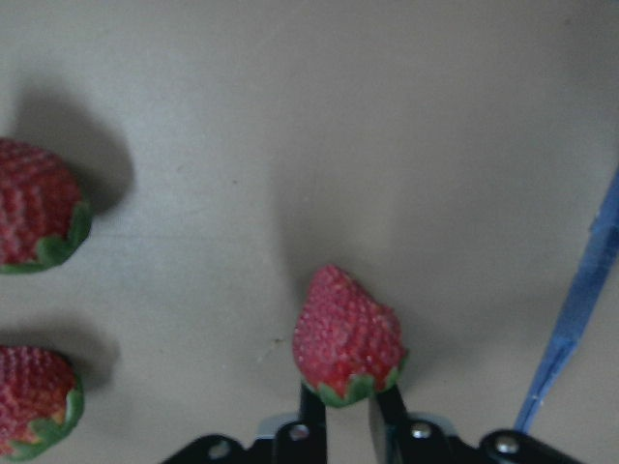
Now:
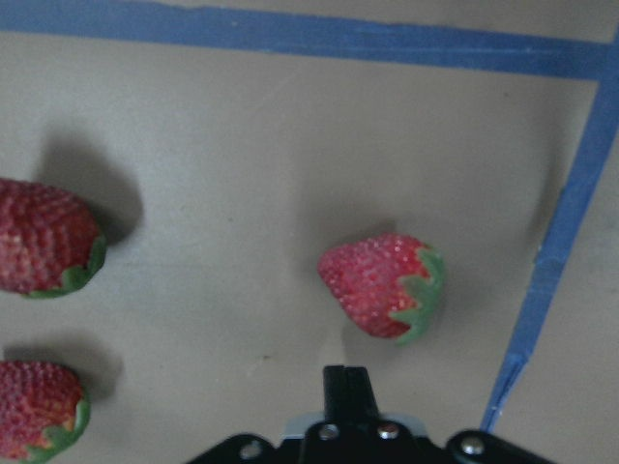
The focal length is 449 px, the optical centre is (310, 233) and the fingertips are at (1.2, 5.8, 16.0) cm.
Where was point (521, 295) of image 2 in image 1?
[571, 269]
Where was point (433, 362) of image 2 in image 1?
[468, 347]
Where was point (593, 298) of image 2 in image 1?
out of view
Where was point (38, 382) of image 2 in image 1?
[23, 369]
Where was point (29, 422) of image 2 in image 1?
[13, 415]
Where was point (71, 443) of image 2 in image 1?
[62, 436]
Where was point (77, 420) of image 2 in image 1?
[68, 411]
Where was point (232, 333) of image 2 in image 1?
[240, 314]
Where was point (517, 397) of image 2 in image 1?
[561, 385]
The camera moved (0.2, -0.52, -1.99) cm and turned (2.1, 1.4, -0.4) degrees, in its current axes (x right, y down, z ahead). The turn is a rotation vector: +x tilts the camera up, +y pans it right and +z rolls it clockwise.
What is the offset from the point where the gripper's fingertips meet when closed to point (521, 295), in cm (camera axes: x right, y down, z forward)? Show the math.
Match in image 1: (571, 269)
Lens distortion: small
Corrected for the turn = (571, 269) rotated by (-2.1, -1.4, 0.4) degrees = (557, 287)
Parallax in x = 557 - 521 = 36 px
Pixels from centre = 557 - 310 = 247 px
Depth = (focal length * move right - pixels from centre * move ahead) / parallax = (449 * 0.2 - 247 * (-1.99)) / 36 = (89.8 - (-491.53)) / 36 = 581.33 / 36 = 16.1 cm
Right of the camera = (x - centre x) * depth / focal length = (521 - 310) * 16.1 / 449 = 7.6 cm
Down from the camera = (y - centre y) * depth / focal length = (295 - 233) * 16.1 / 449 = 2.2 cm
Offset = (right, down, depth) - fingertips = (7.6, 2.2, 16.1) - (1.2, 5.8, 16.0) = (6.4, -3.6, 0.1) cm
Between the fingers? no
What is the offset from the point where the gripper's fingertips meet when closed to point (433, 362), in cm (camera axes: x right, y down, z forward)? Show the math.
Match in image 1: (468, 347)
Lens distortion: small
Corrected for the turn = (468, 347) rotated by (-2.1, -1.4, 0.4) degrees = (456, 365)
Parallax in x = 456 - 433 = 23 px
Pixels from centre = 456 - 310 = 146 px
Depth = (focal length * move right - pixels from centre * move ahead) / parallax = (449 * 0.2 - 146 * (-1.99)) / 23 = (89.8 - (-290.54)) / 23 = 380.34 / 23 = 16.5 cm
Right of the camera = (x - centre x) * depth / focal length = (433 - 310) * 16.5 / 449 = 4.5 cm
Down from the camera = (y - centre y) * depth / focal length = (362 - 233) * 16.5 / 449 = 4.7 cm
Offset = (right, down, depth) - fingertips = (4.5, 4.7, 16.5) - (1.2, 5.8, 16.0) = (3.3, -1.1, 0.5) cm
Between the fingers? maybe
